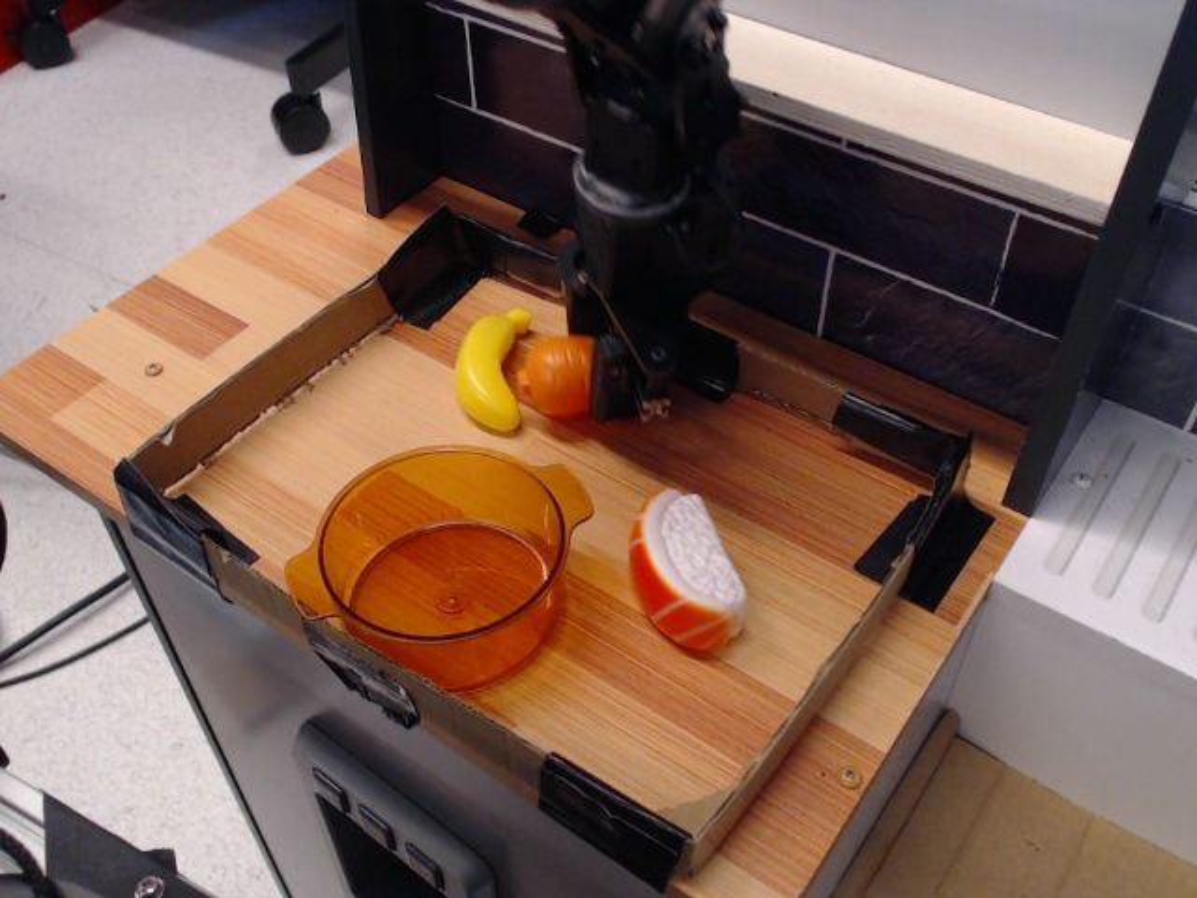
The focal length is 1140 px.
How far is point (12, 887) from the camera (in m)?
0.257
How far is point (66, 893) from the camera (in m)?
0.256
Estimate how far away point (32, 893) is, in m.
0.256
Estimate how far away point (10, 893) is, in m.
0.256
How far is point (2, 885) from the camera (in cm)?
25.7
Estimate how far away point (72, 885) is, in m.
0.257
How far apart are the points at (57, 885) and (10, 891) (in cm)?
1.0
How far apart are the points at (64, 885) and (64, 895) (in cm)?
0.2
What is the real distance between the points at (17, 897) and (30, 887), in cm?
0.3
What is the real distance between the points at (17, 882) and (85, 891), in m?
0.016
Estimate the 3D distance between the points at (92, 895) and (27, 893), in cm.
1.5
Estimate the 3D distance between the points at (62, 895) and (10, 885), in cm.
1.3
